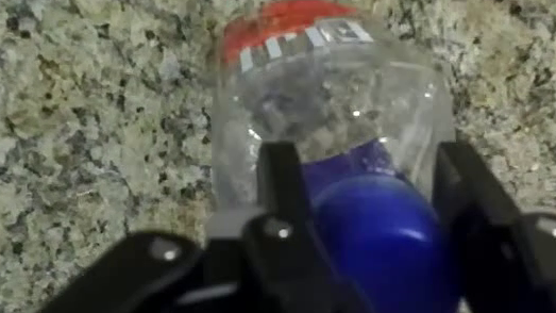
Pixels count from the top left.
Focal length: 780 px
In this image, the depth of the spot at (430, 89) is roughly 8 inches.
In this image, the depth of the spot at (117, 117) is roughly 13 inches.
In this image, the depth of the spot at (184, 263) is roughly 5 inches.
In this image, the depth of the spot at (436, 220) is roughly 6 inches.
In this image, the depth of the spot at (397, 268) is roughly 6 inches.
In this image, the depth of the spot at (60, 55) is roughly 13 inches.
